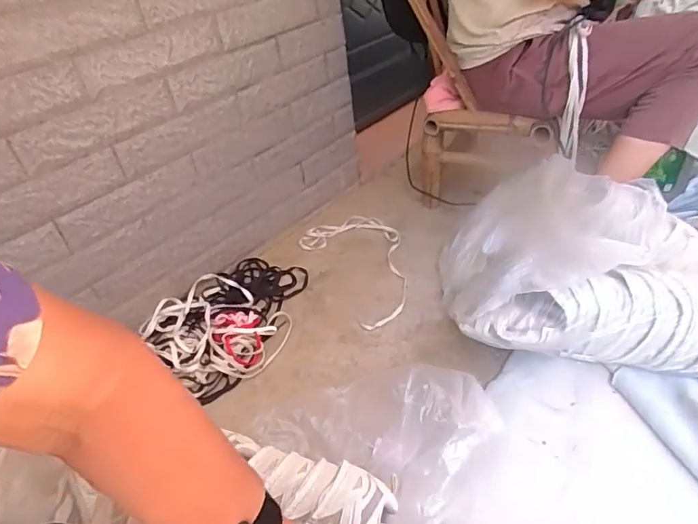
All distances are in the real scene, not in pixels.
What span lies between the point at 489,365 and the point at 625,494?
0.262m

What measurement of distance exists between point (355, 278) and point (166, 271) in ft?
1.159

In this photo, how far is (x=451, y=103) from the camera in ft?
3.353

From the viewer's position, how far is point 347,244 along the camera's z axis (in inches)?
42.75

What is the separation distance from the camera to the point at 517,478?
656 millimetres

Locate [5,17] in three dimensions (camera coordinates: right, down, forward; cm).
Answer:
(-42.1, -30.1, 62.5)

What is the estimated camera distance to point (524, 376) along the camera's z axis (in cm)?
78.8

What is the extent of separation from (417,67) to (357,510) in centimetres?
119.1

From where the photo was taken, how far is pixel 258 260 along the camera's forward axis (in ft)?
3.469

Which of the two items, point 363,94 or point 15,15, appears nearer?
point 15,15

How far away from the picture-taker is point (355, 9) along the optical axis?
4.423 feet

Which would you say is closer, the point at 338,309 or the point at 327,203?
the point at 338,309

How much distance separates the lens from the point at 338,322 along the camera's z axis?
906mm

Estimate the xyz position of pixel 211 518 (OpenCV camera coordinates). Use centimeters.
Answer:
(-8.3, 15.6, 30.4)

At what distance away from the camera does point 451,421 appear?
0.597 m

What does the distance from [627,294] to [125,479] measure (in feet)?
2.209

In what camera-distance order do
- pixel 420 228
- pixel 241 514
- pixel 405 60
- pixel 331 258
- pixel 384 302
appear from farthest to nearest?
pixel 405 60 > pixel 420 228 > pixel 331 258 > pixel 384 302 > pixel 241 514

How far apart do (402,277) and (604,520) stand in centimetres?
53.0

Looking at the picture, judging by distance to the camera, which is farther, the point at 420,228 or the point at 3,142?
the point at 420,228

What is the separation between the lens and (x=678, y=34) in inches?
32.60

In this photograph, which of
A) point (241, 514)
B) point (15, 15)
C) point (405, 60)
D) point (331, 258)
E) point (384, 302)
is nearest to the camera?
point (241, 514)

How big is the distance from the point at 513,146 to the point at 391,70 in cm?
56.4

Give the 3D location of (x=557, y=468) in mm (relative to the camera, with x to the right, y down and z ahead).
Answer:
(284, 279, 657)
